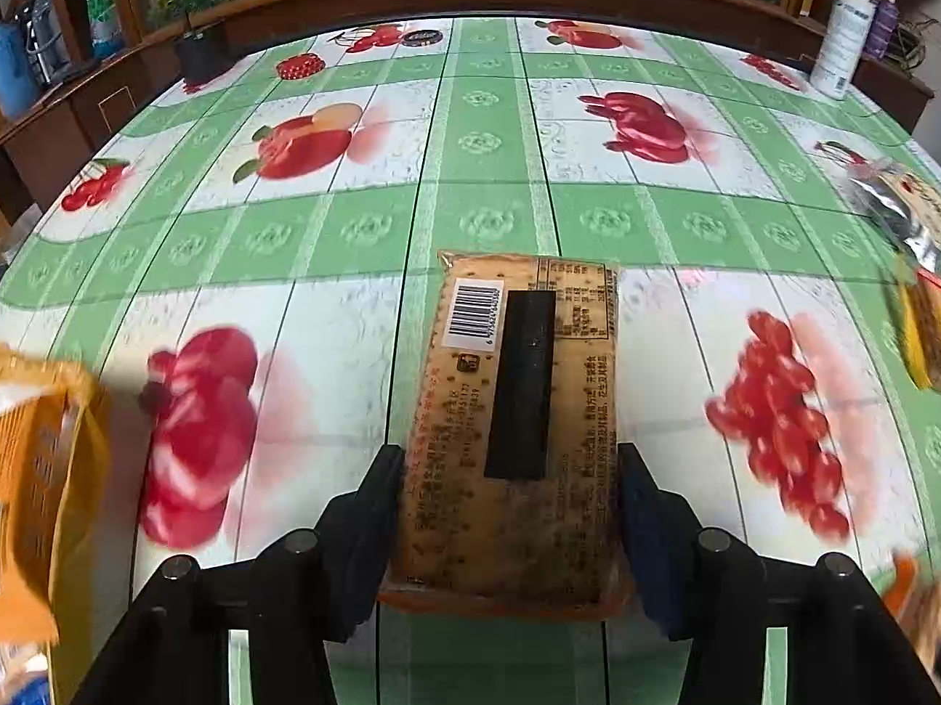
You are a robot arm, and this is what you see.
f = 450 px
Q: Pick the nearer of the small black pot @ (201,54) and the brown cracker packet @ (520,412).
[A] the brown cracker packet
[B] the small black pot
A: A
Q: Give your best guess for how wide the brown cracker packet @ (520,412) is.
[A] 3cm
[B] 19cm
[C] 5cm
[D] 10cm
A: C
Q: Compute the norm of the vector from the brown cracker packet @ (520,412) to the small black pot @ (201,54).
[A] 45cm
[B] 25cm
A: A
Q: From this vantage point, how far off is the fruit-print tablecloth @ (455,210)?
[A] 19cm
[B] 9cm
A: A
